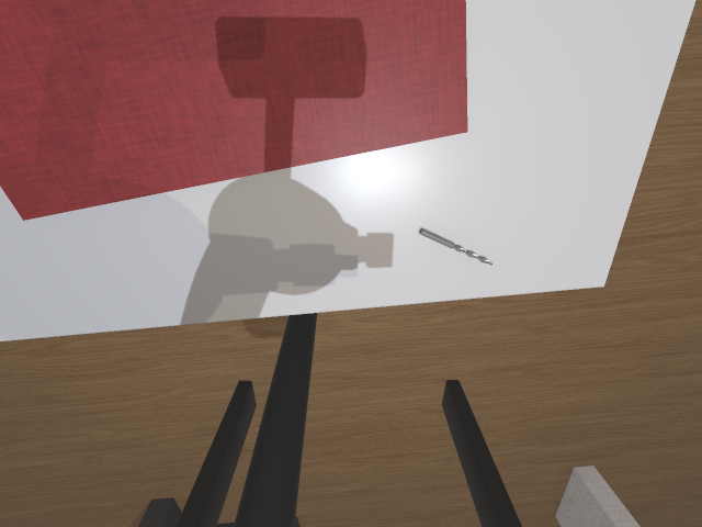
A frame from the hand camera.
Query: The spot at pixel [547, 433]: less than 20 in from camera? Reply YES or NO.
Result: NO
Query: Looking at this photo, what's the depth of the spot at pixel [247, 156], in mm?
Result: About 181 mm from the camera.
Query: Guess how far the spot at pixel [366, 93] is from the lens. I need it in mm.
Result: 170 mm.
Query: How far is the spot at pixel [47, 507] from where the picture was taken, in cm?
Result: Roughly 152.8 cm.
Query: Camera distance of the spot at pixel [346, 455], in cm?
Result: 145.7 cm.
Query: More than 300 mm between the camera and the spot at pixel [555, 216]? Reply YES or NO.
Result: NO
